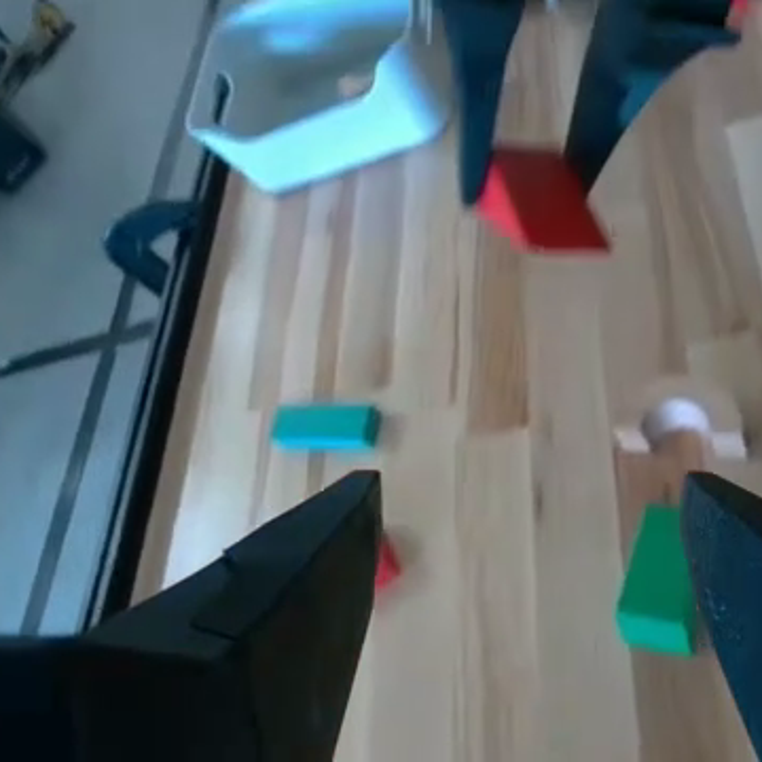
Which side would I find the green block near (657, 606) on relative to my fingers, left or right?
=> Right
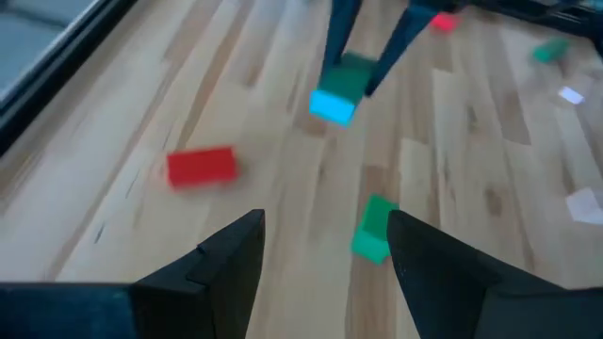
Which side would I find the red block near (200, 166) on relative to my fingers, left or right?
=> Left
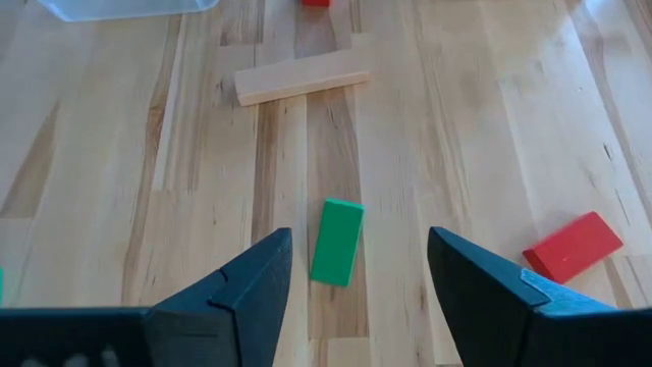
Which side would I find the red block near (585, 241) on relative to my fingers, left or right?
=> Right
